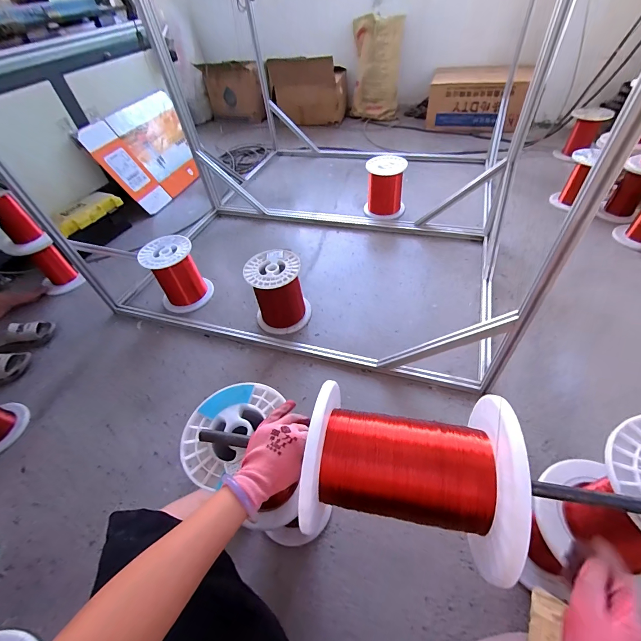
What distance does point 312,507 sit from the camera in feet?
1.23

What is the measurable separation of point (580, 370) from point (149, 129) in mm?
2416

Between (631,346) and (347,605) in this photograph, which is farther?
(631,346)

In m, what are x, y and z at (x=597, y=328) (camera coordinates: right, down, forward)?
(0.918, 0.025, 1.044)

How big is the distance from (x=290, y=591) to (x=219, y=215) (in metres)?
1.62

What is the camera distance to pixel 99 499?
2.786ft

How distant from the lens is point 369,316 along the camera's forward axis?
120.5cm

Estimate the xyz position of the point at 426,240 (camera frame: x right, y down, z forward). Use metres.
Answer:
(0.486, -0.366, 1.465)

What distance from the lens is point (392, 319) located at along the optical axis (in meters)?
1.18

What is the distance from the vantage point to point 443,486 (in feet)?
1.19

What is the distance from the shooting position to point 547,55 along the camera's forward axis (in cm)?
96.0

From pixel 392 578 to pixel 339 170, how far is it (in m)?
2.09

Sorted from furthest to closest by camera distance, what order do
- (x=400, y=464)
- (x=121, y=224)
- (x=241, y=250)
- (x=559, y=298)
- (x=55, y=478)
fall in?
1. (x=121, y=224)
2. (x=241, y=250)
3. (x=559, y=298)
4. (x=55, y=478)
5. (x=400, y=464)

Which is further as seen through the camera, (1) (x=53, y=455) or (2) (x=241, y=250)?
(2) (x=241, y=250)

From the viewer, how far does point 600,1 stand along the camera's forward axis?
150.0 cm

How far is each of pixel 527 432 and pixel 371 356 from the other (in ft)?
1.62

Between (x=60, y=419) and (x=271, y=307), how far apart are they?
2.537ft

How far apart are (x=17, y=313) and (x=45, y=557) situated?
1087 millimetres

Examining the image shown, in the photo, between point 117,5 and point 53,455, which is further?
point 117,5

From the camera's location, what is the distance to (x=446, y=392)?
949 mm

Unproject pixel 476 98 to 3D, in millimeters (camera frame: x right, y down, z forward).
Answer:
(1018, -1446, 2100)

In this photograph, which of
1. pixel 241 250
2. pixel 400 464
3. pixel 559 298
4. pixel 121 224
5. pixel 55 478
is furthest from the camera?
pixel 121 224

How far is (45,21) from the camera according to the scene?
154.8 cm
